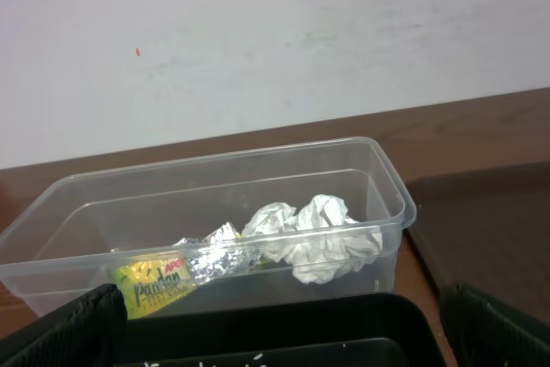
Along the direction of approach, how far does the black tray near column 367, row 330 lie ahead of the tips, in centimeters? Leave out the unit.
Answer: 10.4
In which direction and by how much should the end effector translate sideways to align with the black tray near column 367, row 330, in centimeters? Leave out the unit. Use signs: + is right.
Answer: 6.6
